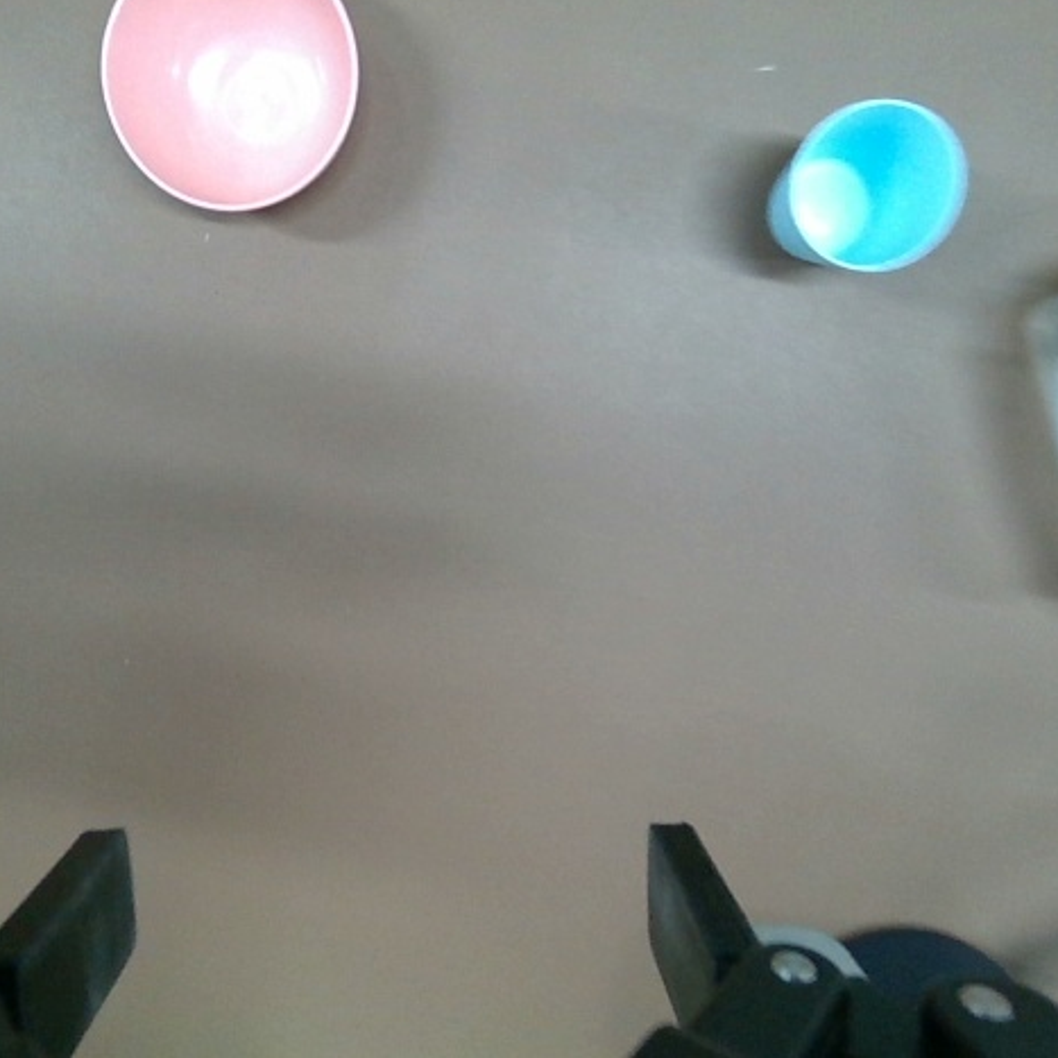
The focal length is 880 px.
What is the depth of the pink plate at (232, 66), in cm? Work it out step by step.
Physical size ≈ 13.4 cm
Edge pixels: (105, 90), (356, 90)
Size in the image = 356 − 105 = 251 px
Depth = focal length × physical size ÷ size in the image = 880 × 13.4 ÷ 251 = 47.0 cm
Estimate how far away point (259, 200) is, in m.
0.48
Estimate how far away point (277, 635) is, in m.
0.57
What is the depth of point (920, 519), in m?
0.52
